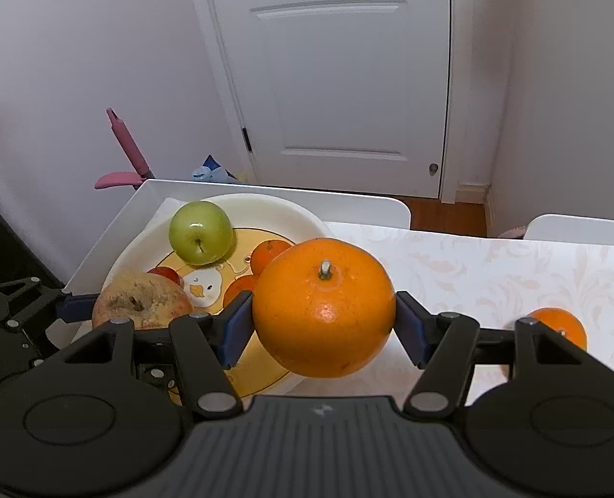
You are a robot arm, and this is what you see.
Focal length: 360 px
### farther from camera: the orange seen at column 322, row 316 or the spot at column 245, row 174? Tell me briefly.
The more distant is the spot at column 245, row 174.

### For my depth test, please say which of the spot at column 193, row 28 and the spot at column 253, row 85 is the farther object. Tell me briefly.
The spot at column 253, row 85 sits farther back.

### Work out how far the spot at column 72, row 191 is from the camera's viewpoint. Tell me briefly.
Close to 714 mm.

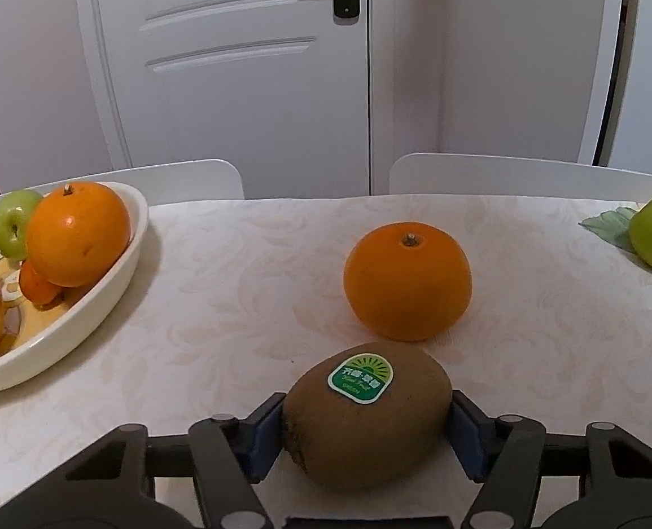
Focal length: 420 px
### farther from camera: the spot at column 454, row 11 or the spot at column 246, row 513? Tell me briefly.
The more distant is the spot at column 454, row 11.

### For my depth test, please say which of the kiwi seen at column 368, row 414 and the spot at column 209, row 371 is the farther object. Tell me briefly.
The spot at column 209, row 371 sits farther back.

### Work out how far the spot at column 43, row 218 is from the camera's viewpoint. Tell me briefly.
Close to 178 mm.

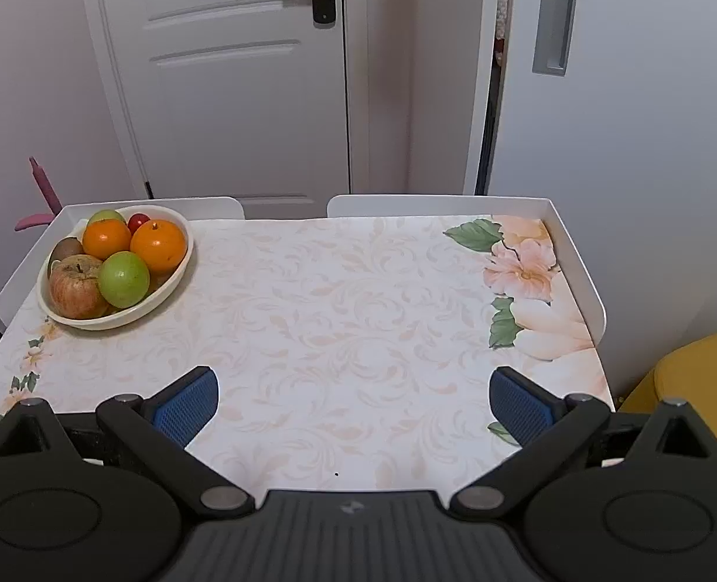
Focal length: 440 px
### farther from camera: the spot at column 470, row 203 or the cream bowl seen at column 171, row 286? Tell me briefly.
The more distant is the spot at column 470, row 203.

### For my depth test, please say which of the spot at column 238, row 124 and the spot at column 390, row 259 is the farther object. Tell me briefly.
The spot at column 238, row 124 sits farther back.

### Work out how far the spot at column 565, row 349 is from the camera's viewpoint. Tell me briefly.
Close to 379 mm.

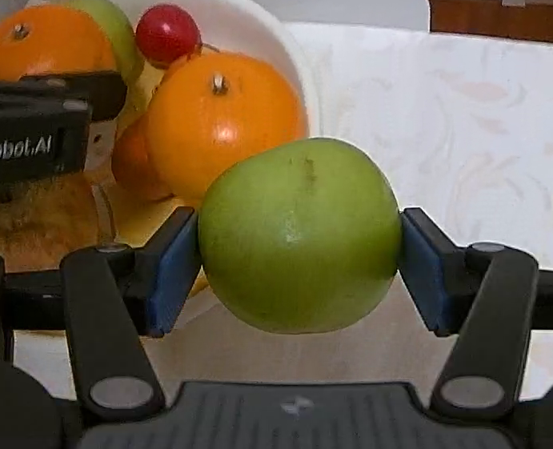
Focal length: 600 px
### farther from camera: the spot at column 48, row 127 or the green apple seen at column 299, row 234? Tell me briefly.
The more distant is the spot at column 48, row 127.

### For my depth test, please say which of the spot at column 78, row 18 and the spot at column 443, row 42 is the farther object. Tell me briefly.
The spot at column 443, row 42 sits farther back.

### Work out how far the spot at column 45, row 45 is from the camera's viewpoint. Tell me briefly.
Close to 196 mm.

